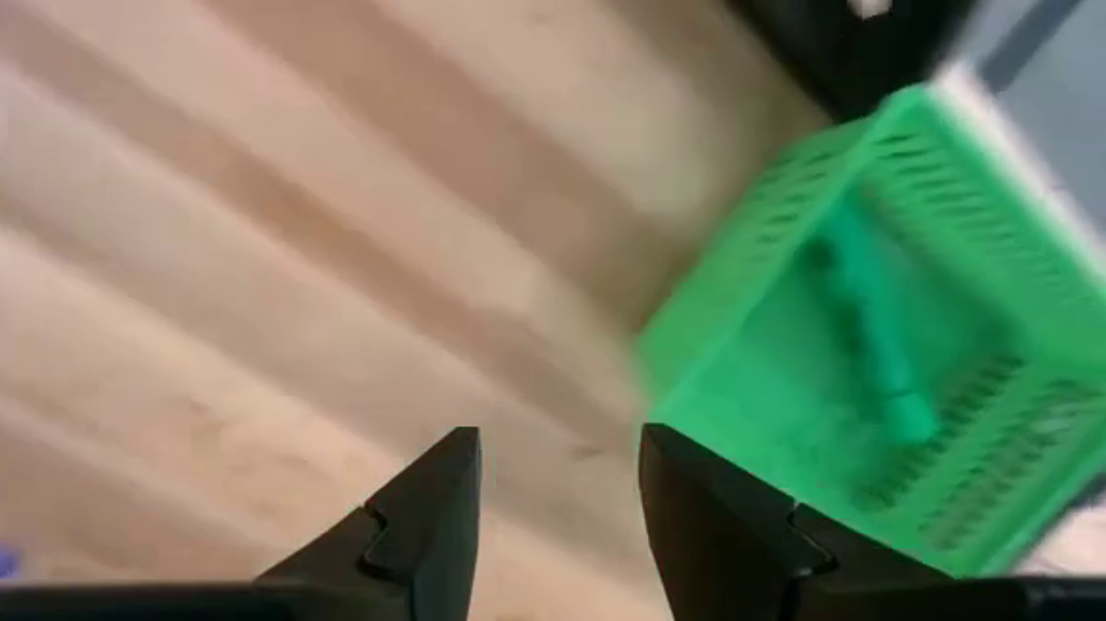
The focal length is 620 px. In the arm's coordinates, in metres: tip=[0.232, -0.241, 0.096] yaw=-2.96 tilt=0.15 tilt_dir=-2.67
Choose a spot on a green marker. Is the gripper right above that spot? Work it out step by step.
Green marker: pixel (874, 328)
Going straight down, the gripper lands at: (486, 295)
Gap right in the image: about 0.140 m
Gap up in the image: about -0.012 m
Image right, in the arm's axes = (cos(yaw), sin(yaw)) = (cos(-2.96), sin(-2.96)) = (-0.984, -0.181)
Image up, in the arm's axes = (-sin(yaw), cos(yaw)) = (0.181, -0.984)
Move = gap right * image right + gap up * image up = 0.140 * (-0.984, -0.181) + (-0.012) * (0.181, -0.984) = (-0.140, -0.014) m
Goal = tip + move = (0.232, -0.241) + (-0.140, -0.014) = (0.092, -0.255) m
Length of the move = sqrt((-0.140)^2 + (-0.014)^2) = 0.141 m
Lined up (within 0.02 m)? 0.141 >= 0.02, so no
